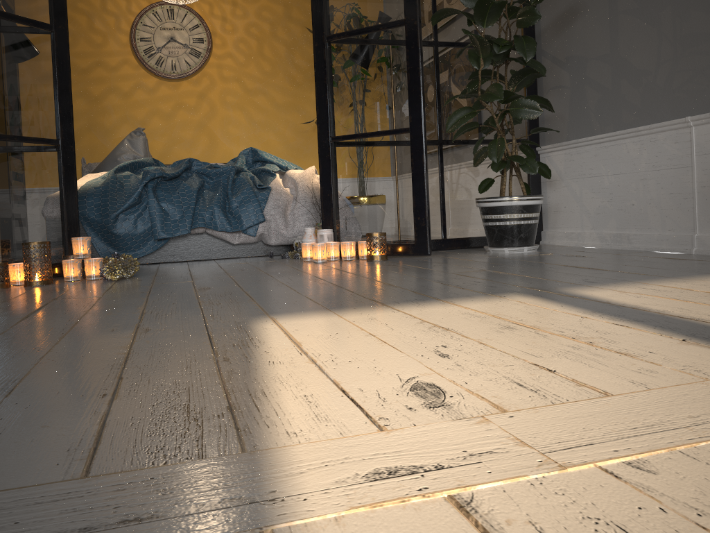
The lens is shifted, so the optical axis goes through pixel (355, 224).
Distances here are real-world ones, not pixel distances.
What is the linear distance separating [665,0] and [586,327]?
2.21 meters

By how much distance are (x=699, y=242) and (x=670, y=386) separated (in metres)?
2.14

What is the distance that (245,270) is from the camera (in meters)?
2.90

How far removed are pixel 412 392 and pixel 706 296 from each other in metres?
1.05

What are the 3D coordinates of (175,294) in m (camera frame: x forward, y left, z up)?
(2.09, 0.61, -0.24)

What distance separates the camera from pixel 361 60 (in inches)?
129

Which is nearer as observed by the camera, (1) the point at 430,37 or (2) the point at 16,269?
(2) the point at 16,269

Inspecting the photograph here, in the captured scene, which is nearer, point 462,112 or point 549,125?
point 462,112

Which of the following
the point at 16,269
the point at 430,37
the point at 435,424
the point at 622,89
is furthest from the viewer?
the point at 430,37

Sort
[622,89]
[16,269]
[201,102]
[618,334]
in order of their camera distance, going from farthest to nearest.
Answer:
1. [201,102]
2. [622,89]
3. [16,269]
4. [618,334]

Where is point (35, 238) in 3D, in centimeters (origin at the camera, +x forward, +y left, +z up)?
(287, 149, -6)

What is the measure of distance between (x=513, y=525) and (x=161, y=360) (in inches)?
31.2

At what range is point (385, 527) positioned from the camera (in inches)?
19.3

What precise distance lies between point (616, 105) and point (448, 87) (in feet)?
3.12

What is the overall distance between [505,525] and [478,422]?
0.23 meters

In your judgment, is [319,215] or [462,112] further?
[319,215]

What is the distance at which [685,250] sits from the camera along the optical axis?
2724mm

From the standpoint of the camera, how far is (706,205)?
8.64 feet

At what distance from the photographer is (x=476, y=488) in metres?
0.55

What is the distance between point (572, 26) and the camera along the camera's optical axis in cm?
344

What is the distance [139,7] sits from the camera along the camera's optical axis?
5653mm

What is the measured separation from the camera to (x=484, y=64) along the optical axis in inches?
120

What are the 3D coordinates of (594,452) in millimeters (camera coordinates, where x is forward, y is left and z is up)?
(607, -237, -226)
